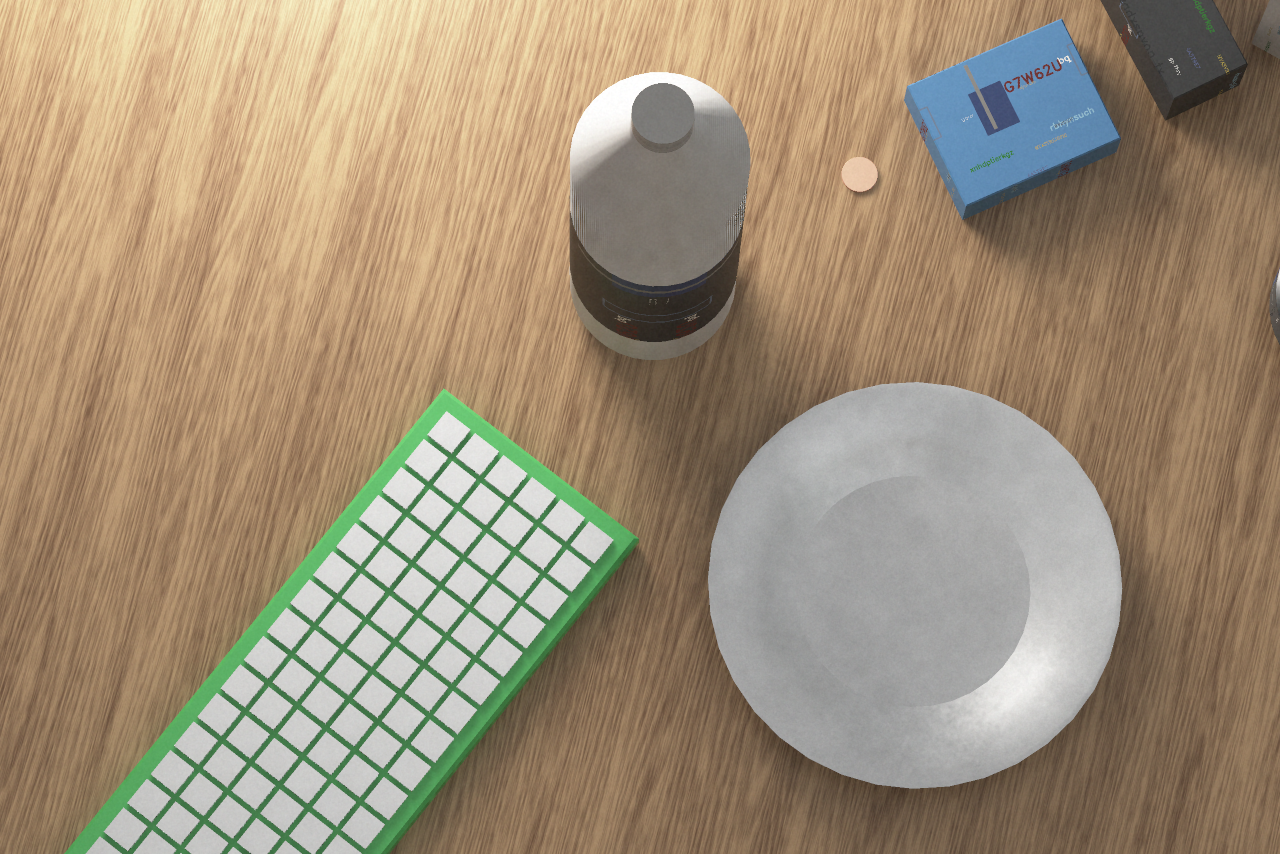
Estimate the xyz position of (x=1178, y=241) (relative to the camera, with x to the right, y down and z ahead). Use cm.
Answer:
(28.6, -9.8, 282.7)

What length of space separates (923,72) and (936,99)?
0.121ft

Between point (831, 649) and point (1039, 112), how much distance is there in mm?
306

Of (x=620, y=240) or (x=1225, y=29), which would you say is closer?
(x=620, y=240)

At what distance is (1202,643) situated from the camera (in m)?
2.778

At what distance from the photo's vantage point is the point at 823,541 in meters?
2.783

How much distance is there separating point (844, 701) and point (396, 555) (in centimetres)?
24.4

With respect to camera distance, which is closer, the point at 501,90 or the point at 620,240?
the point at 620,240

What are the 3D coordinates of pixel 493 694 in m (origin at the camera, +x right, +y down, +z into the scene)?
(-0.076, 0.138, 2.753)

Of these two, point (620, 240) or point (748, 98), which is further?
point (748, 98)

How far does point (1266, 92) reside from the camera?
2846 millimetres

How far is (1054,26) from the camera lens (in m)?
2.823

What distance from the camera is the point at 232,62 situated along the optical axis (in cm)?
284.2

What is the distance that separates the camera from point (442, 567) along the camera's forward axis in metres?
2.764

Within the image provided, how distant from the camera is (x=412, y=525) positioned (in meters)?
2.769

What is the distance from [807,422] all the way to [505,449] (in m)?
0.158

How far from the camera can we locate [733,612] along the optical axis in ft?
9.053
